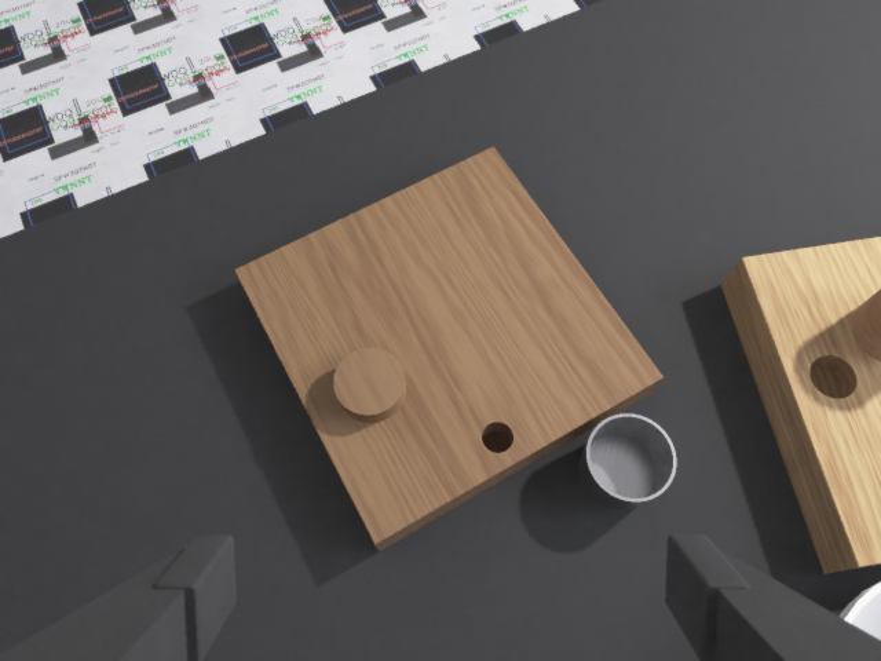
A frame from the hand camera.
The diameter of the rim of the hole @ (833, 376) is 26 millimeters.
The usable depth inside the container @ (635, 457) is 30 millimeters.
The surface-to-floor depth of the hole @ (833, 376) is 18 millimeters.
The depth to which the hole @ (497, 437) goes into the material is 22 millimeters.
